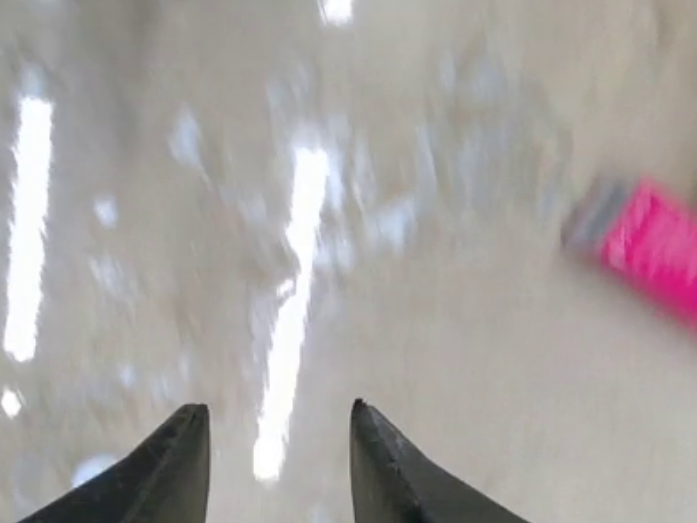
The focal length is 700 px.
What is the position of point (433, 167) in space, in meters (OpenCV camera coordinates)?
(0.038, -0.042, 0.332)

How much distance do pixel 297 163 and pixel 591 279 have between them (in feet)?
0.510

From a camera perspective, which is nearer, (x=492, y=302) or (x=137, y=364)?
(x=137, y=364)

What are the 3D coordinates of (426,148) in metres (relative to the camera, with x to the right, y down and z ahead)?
(0.035, -0.051, 0.330)

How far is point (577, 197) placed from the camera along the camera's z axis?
34.7 centimetres

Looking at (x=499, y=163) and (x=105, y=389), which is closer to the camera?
(x=105, y=389)

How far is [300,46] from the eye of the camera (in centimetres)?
31.4

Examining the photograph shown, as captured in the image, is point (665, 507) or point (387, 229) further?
point (665, 507)

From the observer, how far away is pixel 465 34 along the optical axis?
0.327 m

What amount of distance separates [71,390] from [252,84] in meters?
0.163

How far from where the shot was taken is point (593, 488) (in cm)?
37.1

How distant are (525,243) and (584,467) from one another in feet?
0.409

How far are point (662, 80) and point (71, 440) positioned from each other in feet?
1.067

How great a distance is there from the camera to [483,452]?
0.356 metres

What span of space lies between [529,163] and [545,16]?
0.064 meters

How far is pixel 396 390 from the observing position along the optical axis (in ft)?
1.126

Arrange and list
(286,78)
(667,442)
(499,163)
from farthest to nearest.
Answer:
(667,442) → (499,163) → (286,78)

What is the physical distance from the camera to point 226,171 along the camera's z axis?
0.314 metres

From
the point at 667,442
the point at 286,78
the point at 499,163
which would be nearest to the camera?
the point at 286,78

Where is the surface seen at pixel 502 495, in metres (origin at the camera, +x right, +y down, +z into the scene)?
(0.080, 0.122, 0.362)

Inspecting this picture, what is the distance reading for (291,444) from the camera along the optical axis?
0.336 metres

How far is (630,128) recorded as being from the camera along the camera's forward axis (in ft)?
1.139

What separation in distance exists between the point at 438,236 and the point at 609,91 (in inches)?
4.03
